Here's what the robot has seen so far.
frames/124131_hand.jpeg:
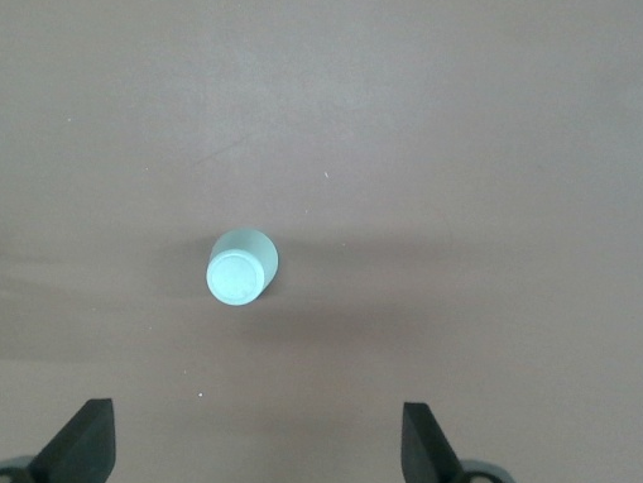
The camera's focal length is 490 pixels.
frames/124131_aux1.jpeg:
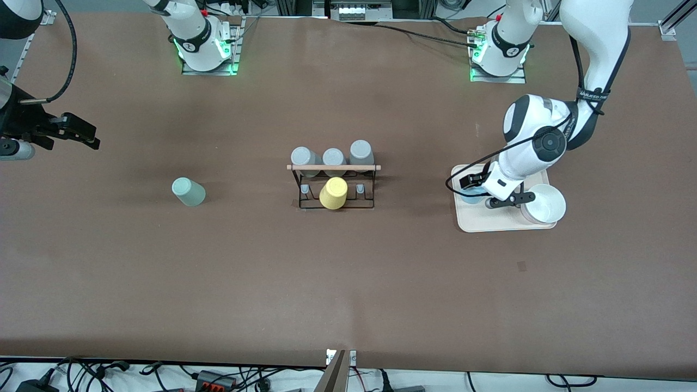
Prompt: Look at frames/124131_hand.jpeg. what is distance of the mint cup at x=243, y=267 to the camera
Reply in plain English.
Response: Maybe 46.4cm.

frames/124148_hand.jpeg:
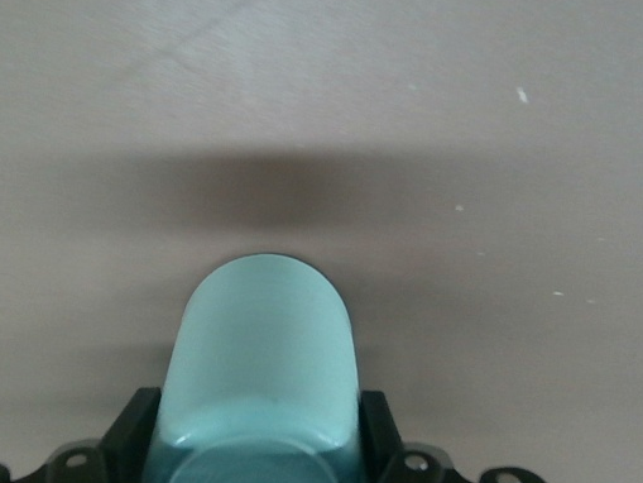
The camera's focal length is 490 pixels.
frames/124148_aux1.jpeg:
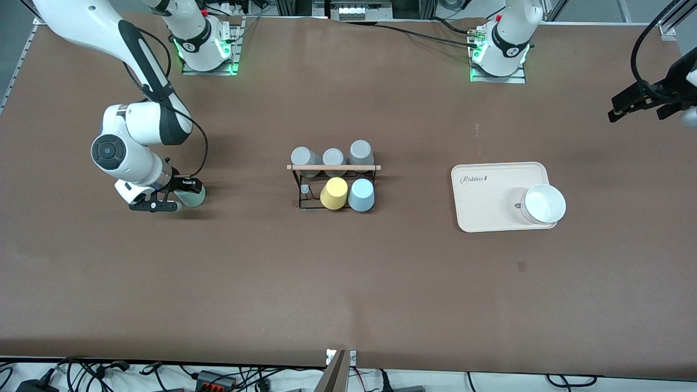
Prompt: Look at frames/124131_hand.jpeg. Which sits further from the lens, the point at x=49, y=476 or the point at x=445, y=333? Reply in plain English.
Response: The point at x=445, y=333, it's more distant.

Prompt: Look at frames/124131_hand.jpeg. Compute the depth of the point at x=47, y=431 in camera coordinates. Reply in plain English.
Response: 57.7cm.

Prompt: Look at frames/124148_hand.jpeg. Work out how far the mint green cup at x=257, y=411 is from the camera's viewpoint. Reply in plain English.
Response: About 11.7cm.

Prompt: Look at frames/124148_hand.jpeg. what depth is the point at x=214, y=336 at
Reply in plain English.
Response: I'd say 14.4cm.

